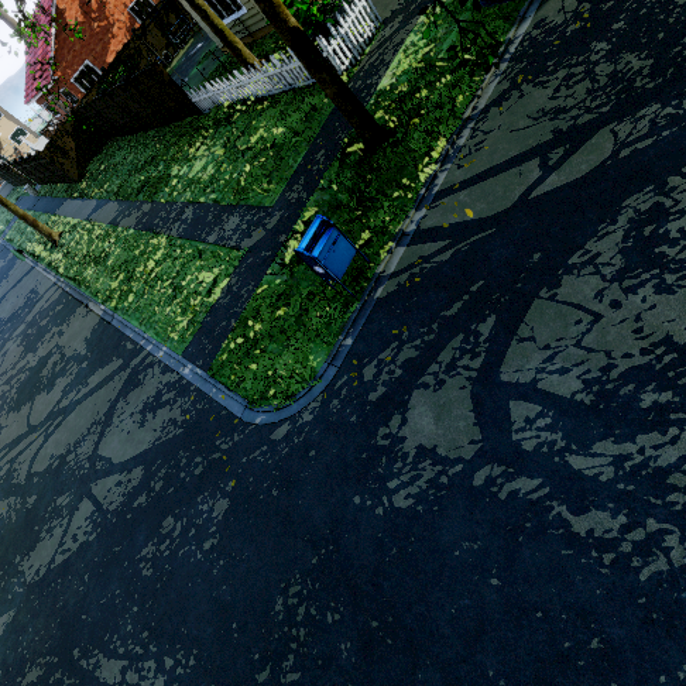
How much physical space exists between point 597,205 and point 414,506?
431cm

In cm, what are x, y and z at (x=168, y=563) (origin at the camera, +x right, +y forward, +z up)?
(-274, 716, -340)

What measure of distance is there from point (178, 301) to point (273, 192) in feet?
11.7

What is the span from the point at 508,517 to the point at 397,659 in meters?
1.80

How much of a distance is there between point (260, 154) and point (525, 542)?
1097cm

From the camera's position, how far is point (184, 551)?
7097 millimetres

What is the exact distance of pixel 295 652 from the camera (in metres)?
5.43

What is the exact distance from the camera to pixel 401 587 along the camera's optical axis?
5089 millimetres

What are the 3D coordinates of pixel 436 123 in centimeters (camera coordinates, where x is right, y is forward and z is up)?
(172, 822, 410)

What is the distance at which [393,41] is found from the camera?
10602 millimetres

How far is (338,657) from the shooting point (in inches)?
203

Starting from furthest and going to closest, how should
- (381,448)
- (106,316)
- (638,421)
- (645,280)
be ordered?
(106,316), (381,448), (645,280), (638,421)

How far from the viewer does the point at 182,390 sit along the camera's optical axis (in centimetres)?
913

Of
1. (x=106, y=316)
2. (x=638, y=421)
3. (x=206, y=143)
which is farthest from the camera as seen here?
(x=206, y=143)

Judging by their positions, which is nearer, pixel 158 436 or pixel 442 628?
pixel 442 628

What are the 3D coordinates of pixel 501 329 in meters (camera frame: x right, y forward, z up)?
(1.94, 5.75, 0.19)

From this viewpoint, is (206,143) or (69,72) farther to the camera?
(69,72)

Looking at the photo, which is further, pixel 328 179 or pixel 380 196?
pixel 328 179

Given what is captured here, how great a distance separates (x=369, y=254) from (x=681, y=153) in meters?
4.23

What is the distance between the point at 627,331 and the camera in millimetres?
4947

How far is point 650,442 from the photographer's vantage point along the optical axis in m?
4.43

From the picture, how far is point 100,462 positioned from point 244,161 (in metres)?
8.55

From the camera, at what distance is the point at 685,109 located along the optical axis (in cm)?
567
